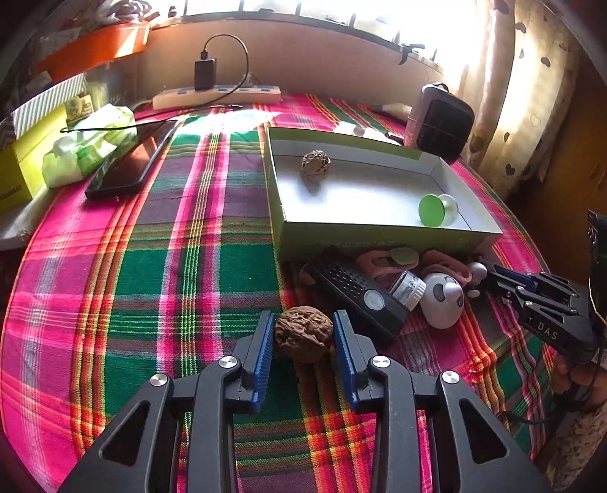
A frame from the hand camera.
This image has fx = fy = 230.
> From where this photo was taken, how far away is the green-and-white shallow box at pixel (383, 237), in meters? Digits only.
0.149
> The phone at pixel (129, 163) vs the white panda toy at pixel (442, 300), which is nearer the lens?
white panda toy
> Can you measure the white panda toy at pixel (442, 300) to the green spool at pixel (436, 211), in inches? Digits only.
3.9
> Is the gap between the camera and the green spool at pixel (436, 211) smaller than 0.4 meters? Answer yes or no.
Yes.
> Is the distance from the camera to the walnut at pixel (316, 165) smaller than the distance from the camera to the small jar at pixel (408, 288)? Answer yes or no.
No.
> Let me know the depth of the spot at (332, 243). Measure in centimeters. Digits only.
14.4
